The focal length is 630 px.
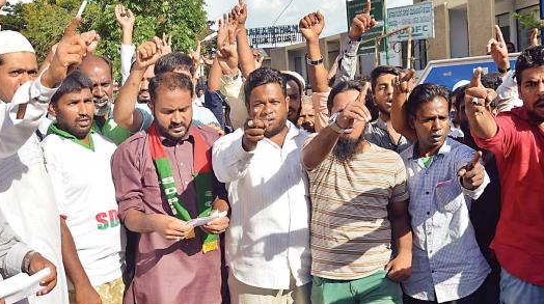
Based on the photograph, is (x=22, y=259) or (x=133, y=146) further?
(x=133, y=146)

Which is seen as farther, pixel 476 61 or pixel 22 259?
pixel 476 61

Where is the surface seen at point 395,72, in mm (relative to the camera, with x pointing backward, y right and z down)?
(-4214, 824, -534)

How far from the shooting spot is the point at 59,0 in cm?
3416

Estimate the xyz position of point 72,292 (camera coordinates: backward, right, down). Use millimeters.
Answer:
(-3363, -1084, 760)

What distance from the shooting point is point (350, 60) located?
15.9 ft

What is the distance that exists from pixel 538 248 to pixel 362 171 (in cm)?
97

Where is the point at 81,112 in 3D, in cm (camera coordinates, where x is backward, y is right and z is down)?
(-342, -104, -21)

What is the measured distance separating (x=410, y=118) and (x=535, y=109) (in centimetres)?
67

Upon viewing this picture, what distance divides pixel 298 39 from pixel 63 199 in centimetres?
4671

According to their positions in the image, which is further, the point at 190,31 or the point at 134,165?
the point at 190,31

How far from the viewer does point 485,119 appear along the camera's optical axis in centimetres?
309

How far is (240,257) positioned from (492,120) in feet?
4.95

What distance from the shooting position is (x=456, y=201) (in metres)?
3.46

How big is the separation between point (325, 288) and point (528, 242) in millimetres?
1080

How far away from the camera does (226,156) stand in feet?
10.5

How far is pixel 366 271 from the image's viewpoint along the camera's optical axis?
336cm

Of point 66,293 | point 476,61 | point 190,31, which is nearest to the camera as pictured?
point 66,293

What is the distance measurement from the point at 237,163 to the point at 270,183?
32cm

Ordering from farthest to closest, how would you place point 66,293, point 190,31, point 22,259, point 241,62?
point 190,31, point 241,62, point 66,293, point 22,259

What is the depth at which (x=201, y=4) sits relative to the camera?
25.7 metres

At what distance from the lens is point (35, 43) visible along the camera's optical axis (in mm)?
31227

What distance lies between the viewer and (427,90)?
3.50 meters
